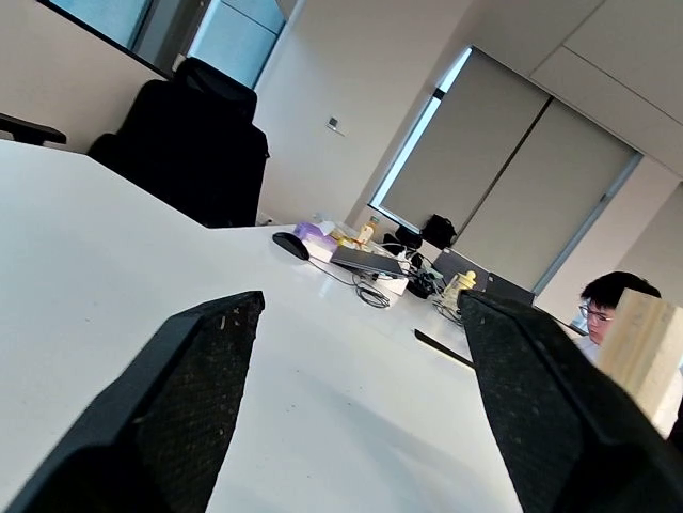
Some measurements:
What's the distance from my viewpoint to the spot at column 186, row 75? 1198 mm
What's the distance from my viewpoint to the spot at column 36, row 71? 868 mm
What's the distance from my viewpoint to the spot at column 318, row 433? 275 mm
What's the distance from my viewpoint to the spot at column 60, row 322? 231 mm
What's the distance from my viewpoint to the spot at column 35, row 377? 186 mm
